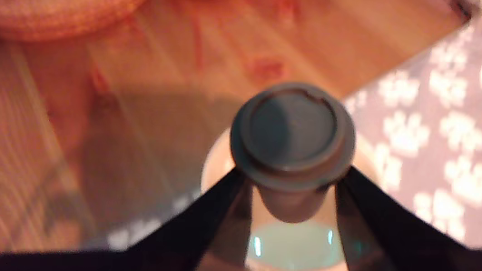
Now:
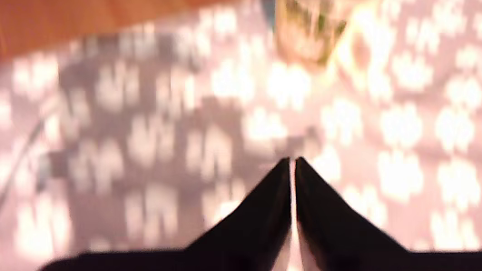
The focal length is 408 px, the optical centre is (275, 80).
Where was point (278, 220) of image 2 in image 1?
on the gripper
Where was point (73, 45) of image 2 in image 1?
out of view
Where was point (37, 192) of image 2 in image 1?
out of view
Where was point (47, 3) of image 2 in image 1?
out of view
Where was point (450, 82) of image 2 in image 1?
out of view
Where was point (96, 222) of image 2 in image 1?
out of view
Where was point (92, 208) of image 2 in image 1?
out of view
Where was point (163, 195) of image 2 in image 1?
out of view
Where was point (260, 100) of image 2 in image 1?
out of view
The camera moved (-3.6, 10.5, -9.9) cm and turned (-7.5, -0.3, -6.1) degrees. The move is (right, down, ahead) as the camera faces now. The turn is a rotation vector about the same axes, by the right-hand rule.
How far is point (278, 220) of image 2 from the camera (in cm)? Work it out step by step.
Same point in image 1: it moves with the camera, so can't triangulate
Depth ≈ 9.0 cm
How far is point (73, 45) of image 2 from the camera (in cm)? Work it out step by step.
Same point in image 1: out of view, so can't triangulate
Depth ≈ 31.5 cm
